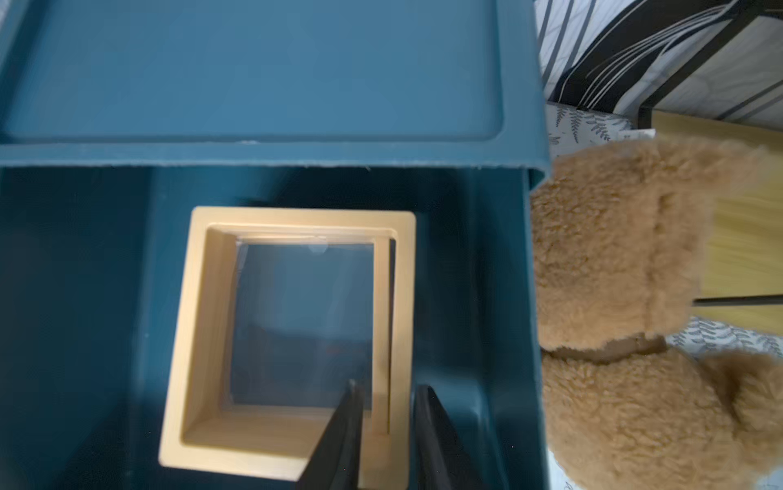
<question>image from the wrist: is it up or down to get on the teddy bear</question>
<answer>down</answer>
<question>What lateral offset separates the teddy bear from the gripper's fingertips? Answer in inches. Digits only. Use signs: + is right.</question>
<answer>6.2</answer>
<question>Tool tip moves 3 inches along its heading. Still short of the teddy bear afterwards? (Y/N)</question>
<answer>N</answer>
